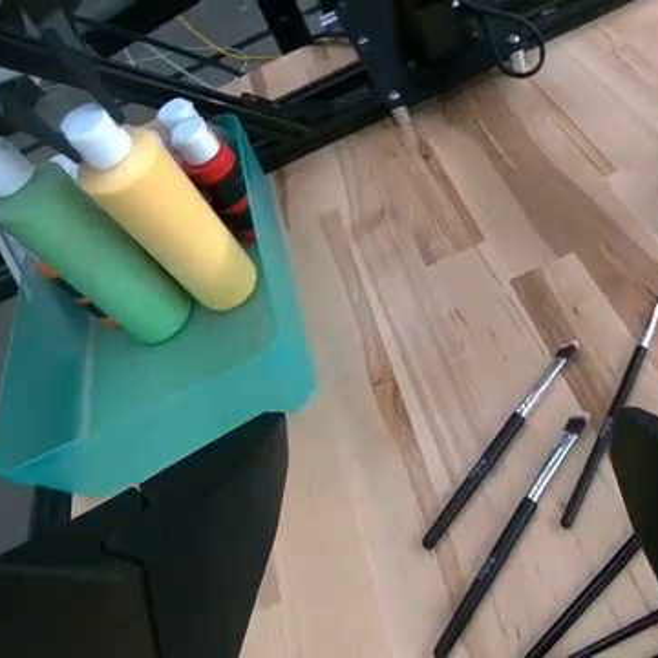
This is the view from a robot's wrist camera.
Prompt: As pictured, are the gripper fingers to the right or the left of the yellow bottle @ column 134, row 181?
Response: right

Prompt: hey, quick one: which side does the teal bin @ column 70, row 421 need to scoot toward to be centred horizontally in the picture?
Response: right

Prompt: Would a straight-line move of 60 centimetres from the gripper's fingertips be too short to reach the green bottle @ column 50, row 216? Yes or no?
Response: no

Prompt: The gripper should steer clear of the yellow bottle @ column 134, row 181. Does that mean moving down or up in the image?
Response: down

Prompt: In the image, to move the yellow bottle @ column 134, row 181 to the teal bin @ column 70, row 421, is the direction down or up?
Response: down

